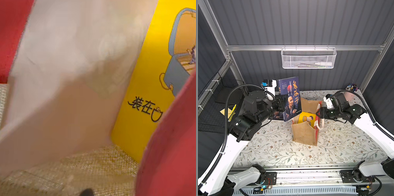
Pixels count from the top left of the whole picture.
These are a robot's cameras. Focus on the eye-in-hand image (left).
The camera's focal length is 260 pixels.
* **the bright yellow book @ (x=166, y=54) distance from pixel (x=31, y=170):** 6.5 in
* **the bright yellow book @ (x=166, y=54) distance to camera:** 11.0 in
* **lens-to-pixel (x=51, y=190) distance:** 9.5 in
* **measured distance pixel (x=128, y=156) to pixel (x=48, y=38):** 6.1 in
* **closest to lens, pixel (x=48, y=38) or pixel (x=97, y=164):** pixel (x=48, y=38)
* **depth at pixel (x=128, y=156):** 12.4 in
* **dist pixel (x=35, y=65) to pixel (x=18, y=20):** 1.6 in
